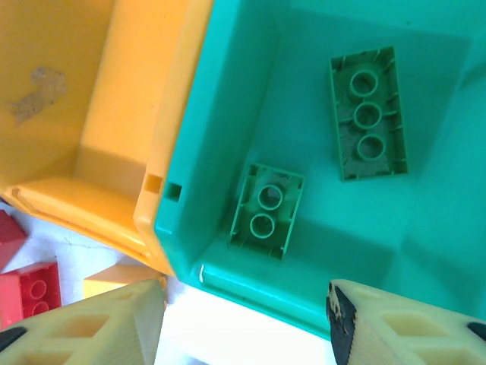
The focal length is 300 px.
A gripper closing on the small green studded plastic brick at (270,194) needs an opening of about 3.1 cm.
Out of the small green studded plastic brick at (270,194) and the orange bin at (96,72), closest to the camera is the small green studded plastic brick.
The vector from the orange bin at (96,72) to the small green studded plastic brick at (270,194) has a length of 15.0 cm.
